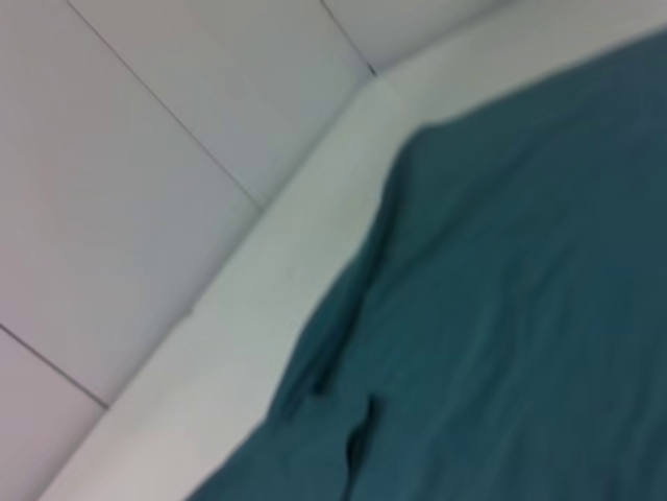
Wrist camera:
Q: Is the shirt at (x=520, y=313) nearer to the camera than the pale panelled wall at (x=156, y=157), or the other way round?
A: The shirt.
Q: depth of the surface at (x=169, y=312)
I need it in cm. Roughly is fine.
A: Roughly 91 centimeters.
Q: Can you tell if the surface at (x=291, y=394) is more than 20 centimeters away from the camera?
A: Yep.
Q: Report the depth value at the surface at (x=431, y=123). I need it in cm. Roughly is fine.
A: Roughly 78 centimeters.
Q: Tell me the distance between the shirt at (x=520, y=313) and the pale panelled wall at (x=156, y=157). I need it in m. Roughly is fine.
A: Roughly 0.67 meters.
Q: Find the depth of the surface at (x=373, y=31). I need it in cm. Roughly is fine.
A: Roughly 113 centimeters.
